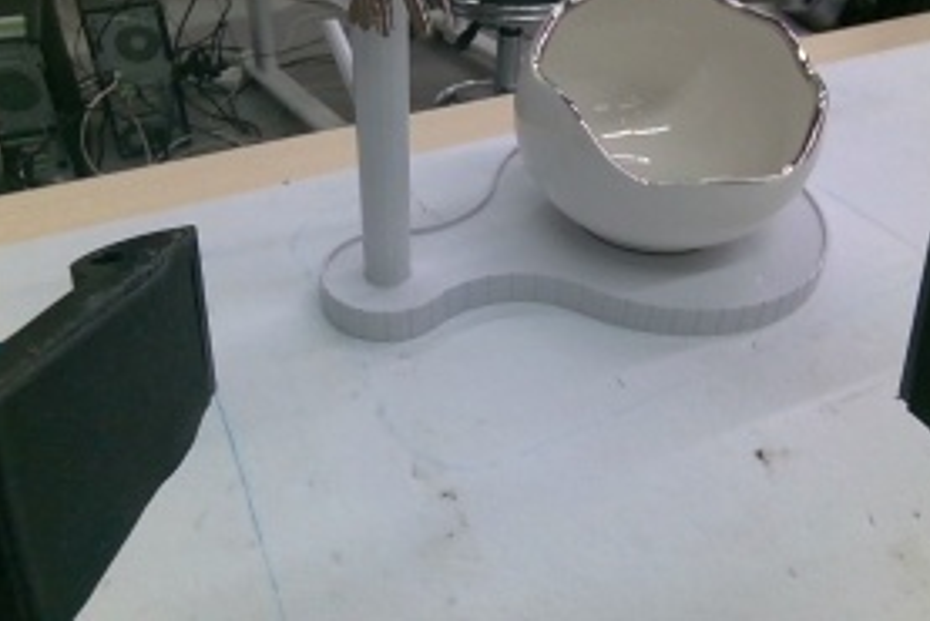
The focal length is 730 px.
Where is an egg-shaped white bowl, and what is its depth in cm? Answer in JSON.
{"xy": [673, 99], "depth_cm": 37.4}
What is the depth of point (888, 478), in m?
0.258
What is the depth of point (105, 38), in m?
1.464
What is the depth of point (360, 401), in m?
0.277
